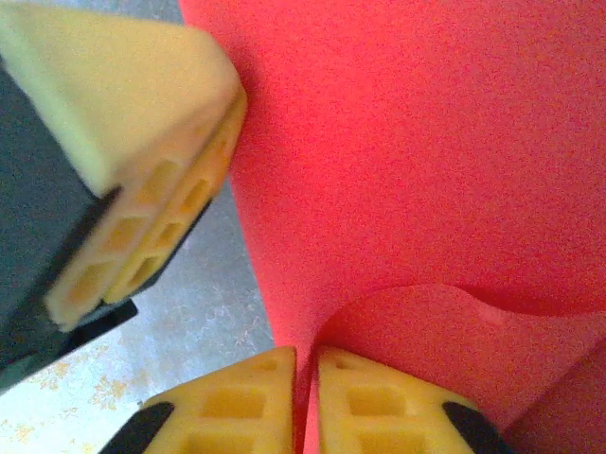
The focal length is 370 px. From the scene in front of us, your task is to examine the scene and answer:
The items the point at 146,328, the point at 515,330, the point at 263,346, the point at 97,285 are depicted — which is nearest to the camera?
the point at 515,330

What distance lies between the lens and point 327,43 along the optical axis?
0.226ft

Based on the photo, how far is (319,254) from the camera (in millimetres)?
88

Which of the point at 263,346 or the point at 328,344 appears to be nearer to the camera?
the point at 328,344

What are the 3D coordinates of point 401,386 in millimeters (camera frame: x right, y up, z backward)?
(18, -31, -69)

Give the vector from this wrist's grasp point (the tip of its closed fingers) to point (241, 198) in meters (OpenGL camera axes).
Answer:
(-0.020, 0.043, -0.018)

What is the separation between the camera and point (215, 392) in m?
0.068

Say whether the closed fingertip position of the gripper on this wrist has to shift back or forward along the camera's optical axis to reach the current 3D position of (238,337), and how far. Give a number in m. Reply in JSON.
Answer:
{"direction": "forward", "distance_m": 0.054}

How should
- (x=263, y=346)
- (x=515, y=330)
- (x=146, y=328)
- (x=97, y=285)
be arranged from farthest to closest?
(x=146, y=328) → (x=263, y=346) → (x=97, y=285) → (x=515, y=330)

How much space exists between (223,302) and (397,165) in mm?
108

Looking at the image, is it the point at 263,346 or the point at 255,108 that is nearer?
the point at 255,108

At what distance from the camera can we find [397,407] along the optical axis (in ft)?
0.221

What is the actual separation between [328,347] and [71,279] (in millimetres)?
55

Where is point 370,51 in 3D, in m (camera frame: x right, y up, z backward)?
(0.011, 0.029, -0.062)

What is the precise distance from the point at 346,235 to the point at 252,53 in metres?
0.049

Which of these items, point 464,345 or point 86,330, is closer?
point 464,345

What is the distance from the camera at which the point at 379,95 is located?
0.205 ft

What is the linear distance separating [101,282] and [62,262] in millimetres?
19

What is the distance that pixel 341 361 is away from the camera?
0.081 m

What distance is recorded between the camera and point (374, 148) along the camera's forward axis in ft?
0.218

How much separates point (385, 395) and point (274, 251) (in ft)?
0.161

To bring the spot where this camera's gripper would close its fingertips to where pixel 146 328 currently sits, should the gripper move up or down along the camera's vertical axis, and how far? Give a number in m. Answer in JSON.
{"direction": "down", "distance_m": 0.058}

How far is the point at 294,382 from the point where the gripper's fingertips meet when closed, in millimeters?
22

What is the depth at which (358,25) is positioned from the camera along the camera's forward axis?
2.45 inches

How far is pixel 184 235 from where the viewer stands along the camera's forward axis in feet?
0.344

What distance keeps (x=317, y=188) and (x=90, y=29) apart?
5.1 centimetres

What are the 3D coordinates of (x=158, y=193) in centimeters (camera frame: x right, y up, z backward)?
(-3.0, 0.6, -7.5)
